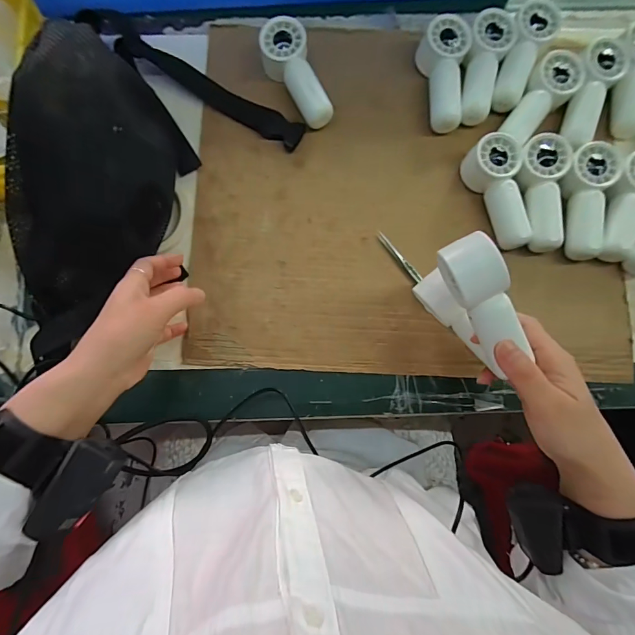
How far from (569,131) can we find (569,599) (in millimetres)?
429

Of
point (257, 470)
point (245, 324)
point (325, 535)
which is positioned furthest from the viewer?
point (245, 324)

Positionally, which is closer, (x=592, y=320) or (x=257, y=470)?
(x=257, y=470)

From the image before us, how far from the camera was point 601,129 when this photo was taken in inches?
17.54

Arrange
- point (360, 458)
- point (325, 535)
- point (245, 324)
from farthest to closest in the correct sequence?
point (360, 458) > point (245, 324) > point (325, 535)

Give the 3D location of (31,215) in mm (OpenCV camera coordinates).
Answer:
(-239, -84, 297)

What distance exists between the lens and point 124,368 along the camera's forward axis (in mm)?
258

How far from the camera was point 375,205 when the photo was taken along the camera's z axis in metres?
0.409

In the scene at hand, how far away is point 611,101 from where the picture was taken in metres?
0.439

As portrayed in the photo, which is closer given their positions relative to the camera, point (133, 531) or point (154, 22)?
point (133, 531)

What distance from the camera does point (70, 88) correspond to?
0.291m

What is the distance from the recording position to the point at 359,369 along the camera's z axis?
370mm

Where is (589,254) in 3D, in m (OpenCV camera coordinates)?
(0.265, -0.060, 0.392)

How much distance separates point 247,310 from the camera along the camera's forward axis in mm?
368

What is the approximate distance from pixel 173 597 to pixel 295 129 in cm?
41.6

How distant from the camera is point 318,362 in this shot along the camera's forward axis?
1.202 feet

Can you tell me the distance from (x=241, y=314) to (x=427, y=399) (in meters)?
0.202

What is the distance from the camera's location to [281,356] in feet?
1.174

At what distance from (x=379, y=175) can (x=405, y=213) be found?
0.052 metres

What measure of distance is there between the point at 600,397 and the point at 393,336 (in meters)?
0.209

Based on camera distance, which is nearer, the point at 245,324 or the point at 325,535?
the point at 325,535

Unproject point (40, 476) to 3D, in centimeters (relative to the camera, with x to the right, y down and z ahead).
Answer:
(-18.4, 10.5, 22.6)

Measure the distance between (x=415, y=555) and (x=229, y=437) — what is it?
30.0cm
